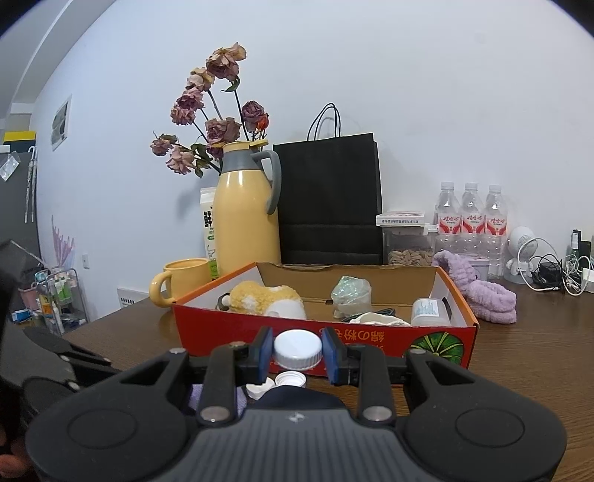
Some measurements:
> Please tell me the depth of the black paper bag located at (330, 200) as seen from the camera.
I'd say 60 cm.
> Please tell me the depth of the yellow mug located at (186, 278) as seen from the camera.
I'd say 48 cm.
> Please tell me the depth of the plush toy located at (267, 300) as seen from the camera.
I'd say 36 cm.
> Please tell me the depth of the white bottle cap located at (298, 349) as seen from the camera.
I'd say 12 cm.
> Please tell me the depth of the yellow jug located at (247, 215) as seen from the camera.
I'd say 52 cm.
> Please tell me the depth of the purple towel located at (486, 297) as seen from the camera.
I'd say 34 cm.
